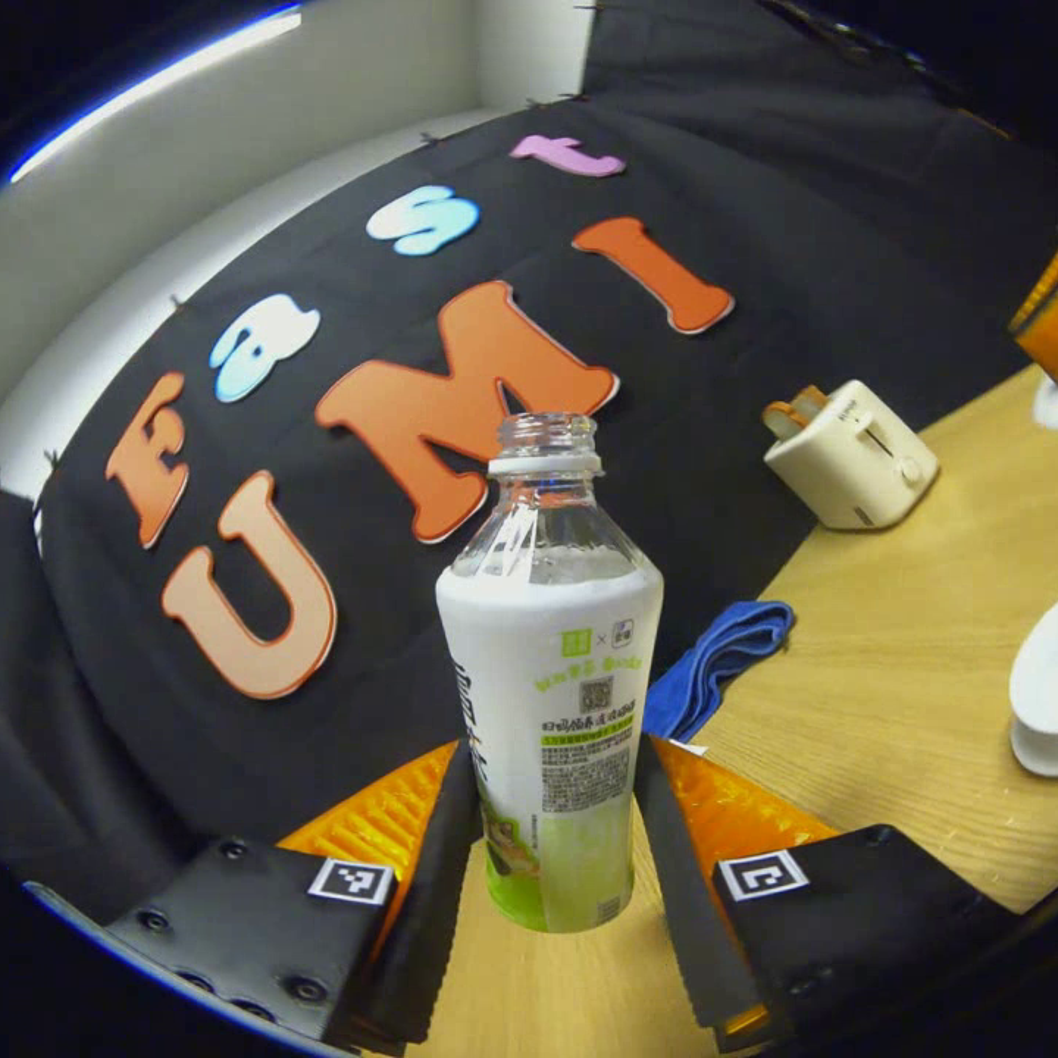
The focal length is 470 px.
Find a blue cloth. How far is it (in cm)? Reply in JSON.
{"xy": [742, 637], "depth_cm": 45.8}
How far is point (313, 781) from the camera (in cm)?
51.8
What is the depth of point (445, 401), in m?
0.60
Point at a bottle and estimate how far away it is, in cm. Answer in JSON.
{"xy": [553, 582], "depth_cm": 9.5}
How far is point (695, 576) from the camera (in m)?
0.62
